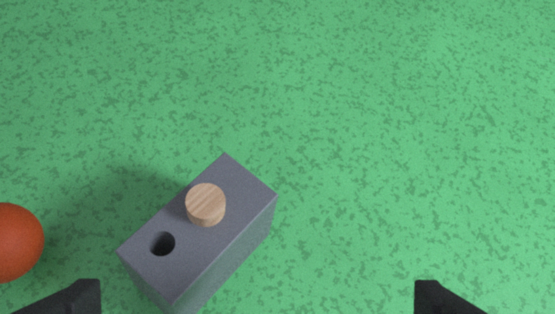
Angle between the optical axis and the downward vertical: 31°
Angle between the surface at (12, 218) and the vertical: 53°
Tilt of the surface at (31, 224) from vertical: 25°
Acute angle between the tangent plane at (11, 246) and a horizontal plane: 48°
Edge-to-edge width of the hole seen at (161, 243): 11 mm
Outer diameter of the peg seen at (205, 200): 16 mm
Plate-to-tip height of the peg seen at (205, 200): 8 mm
